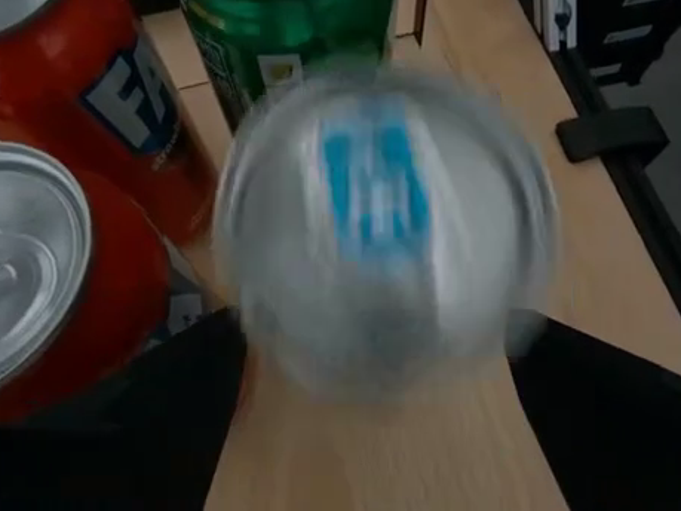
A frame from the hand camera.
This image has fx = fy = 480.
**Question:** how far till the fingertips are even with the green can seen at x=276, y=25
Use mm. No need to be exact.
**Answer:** around 35 mm

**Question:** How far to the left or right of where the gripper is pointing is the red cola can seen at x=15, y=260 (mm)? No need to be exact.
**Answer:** left 65 mm

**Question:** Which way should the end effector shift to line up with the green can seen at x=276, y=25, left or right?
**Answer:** left

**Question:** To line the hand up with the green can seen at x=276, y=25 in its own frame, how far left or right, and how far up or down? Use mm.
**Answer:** left 25 mm, up 67 mm

